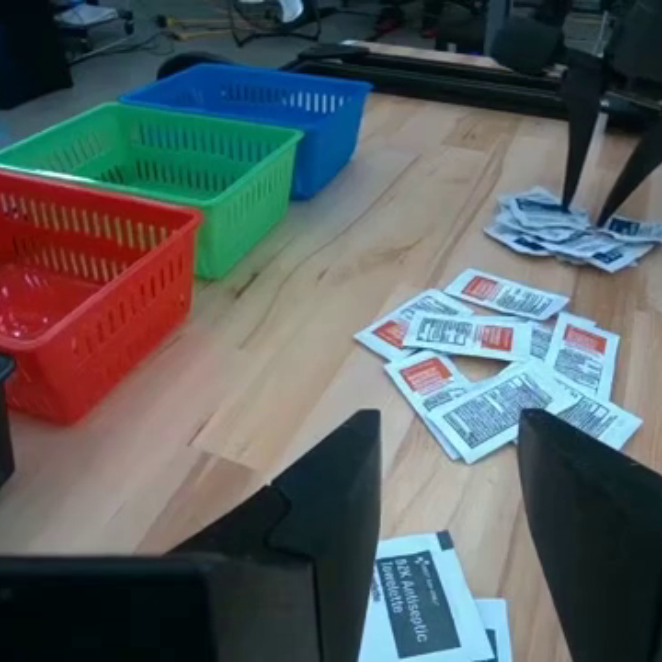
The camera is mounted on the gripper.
<question>Is the white alcohol packet @ x=479, y=287 on the left or right of the gripper as seen in the photo?</question>
<answer>Right, that's it.</answer>
<question>What is the remaining forward travel for the fingers to reach the white alcohol packet @ x=479, y=287?</question>
<answer>Estimated 23.6 centimetres.</answer>
